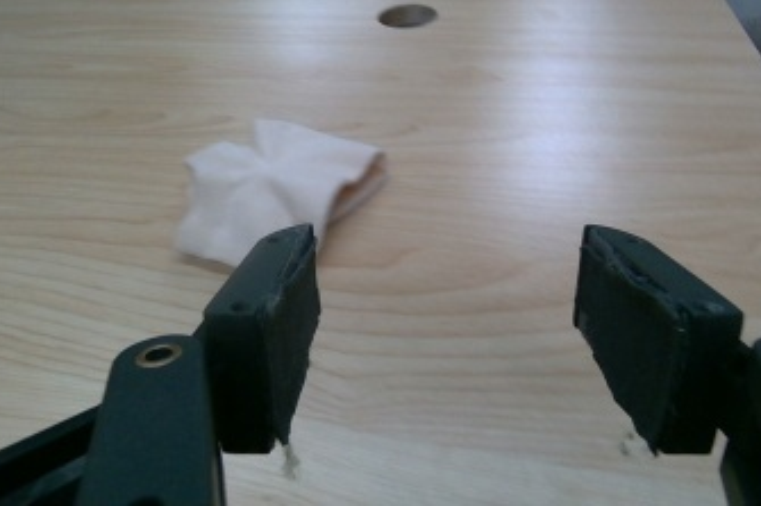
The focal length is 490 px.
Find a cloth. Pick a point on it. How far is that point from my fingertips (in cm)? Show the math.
Where the fingertips would meet: pixel (446, 271), depth ≈ 11.2 cm
Cloth: pixel (294, 180), depth ≈ 22.7 cm
Forward = object depth − fingertip depth = 22.7 − 11.2 = 11.5 cm
Right of the fingertips ≈ -6.1 cm
Down from the fingertips ≈ -3.3 cm
Distance = √(forward² + right² + down²) = √(11.5² + (-6.1)² + (-3.3)²) = 13.4 cm
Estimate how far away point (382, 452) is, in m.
0.162
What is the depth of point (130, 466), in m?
0.051
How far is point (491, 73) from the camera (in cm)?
32.9
